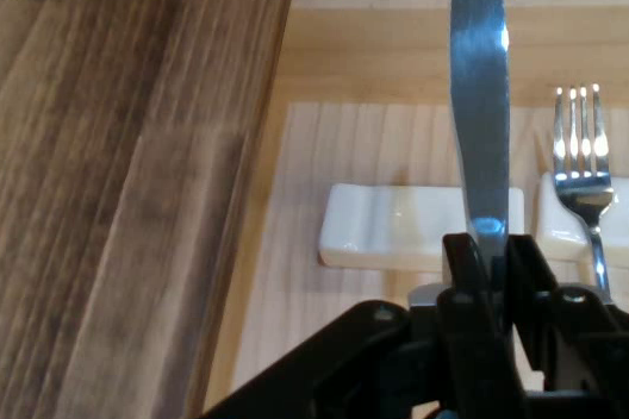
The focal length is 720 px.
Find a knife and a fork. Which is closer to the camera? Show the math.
Knife: pixel (478, 25), depth: about 17.0 cm
Fork: pixel (581, 183), depth: about 36.5 cm
Comparison: 17.0 < 36.5
Closer: knife
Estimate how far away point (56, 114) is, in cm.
33.1
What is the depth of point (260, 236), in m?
0.410
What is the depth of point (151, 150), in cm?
31.2
